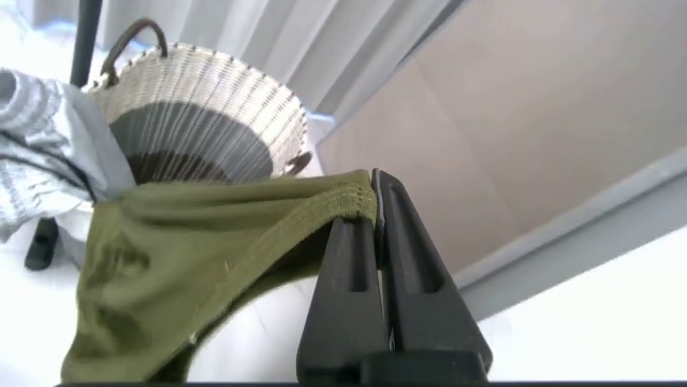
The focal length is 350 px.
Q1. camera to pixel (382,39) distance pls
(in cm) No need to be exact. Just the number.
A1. 138

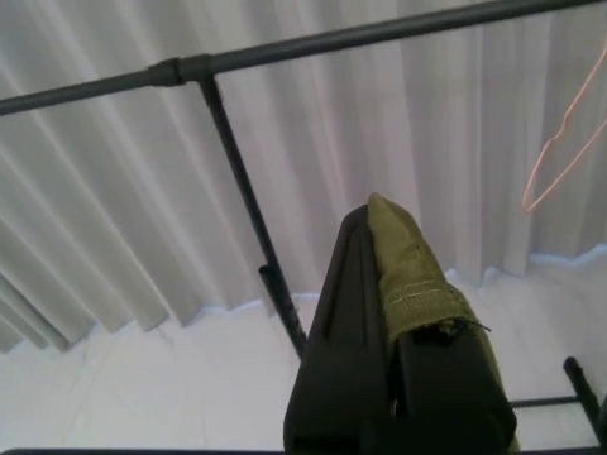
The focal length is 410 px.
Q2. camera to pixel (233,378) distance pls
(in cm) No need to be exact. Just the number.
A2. 149

